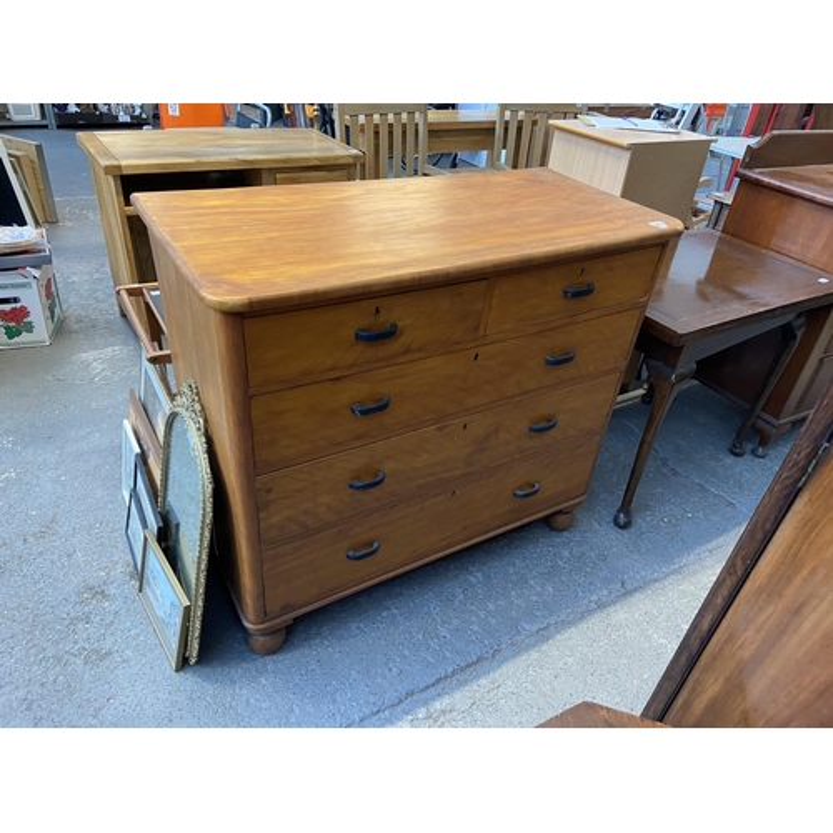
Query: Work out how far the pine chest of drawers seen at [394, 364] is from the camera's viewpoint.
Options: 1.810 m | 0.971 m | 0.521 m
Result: 1.810 m
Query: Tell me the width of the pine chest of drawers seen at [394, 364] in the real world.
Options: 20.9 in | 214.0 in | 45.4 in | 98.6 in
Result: 45.4 in
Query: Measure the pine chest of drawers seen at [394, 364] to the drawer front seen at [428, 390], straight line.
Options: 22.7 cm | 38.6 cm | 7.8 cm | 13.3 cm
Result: 13.3 cm
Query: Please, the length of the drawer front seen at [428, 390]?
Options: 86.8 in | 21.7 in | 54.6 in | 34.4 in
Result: 34.4 in
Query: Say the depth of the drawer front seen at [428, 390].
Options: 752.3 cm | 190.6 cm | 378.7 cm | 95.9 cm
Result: 190.6 cm
